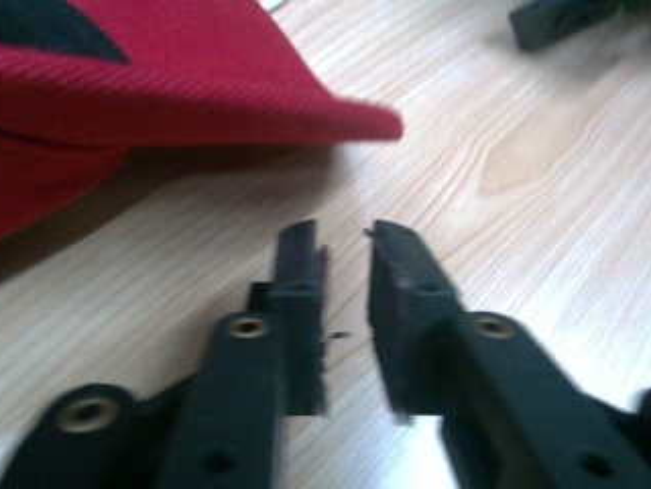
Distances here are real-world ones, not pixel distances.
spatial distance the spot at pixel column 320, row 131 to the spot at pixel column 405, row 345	0.07 metres
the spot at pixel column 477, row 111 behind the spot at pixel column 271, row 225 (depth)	0.05 metres
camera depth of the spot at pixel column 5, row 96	0.08 metres
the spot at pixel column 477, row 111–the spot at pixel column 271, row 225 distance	0.11 metres
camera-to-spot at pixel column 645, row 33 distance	0.26 metres
